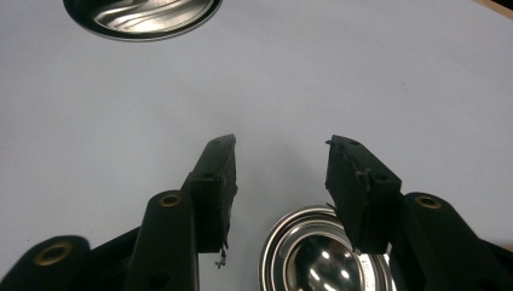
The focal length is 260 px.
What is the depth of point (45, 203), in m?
0.156
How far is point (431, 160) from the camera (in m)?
0.191
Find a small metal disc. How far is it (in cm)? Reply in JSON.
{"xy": [136, 21], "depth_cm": 23.0}
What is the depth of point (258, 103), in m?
0.202
